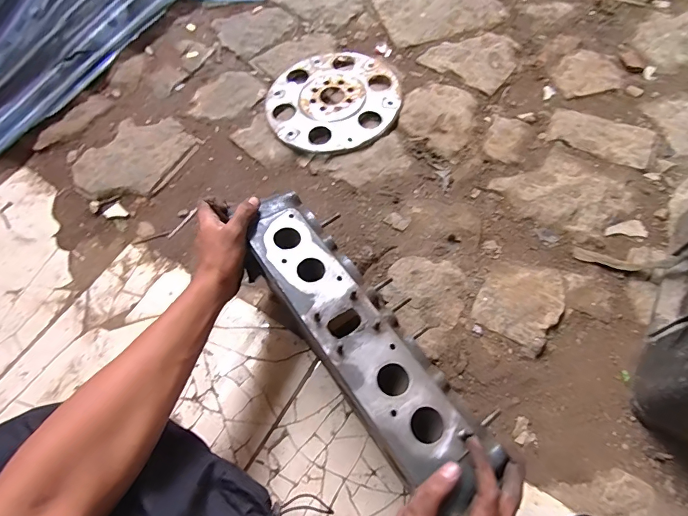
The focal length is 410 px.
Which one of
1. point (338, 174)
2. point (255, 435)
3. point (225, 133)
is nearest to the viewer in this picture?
point (255, 435)

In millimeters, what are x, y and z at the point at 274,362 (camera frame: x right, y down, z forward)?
(-104, 157, 621)

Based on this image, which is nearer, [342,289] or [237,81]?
[342,289]

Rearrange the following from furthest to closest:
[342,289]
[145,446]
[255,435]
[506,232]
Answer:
1. [506,232]
2. [255,435]
3. [342,289]
4. [145,446]

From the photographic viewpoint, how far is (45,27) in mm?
908

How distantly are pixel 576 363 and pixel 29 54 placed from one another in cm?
120.1

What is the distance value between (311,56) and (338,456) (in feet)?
2.520

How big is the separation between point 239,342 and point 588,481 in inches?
20.26

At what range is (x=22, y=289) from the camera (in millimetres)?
724

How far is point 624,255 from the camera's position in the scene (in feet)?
2.069

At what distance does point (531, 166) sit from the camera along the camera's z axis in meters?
0.714

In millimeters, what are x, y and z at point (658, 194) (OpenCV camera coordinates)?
(530, -107, 666)

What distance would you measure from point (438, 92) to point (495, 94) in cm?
11.5

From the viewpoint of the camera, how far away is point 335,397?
23.17 inches

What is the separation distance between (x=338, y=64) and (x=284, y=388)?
0.647 metres

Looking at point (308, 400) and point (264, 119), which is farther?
point (264, 119)

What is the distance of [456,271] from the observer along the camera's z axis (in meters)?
0.621

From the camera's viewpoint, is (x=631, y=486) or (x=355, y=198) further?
(x=355, y=198)

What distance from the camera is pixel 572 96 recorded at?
0.774 meters

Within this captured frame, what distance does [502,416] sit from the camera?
1.796ft

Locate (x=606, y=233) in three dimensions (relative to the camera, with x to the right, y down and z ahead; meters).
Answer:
(0.429, -0.041, 0.649)

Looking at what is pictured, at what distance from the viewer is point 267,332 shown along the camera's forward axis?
64.1 cm

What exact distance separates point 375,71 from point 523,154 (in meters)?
0.339
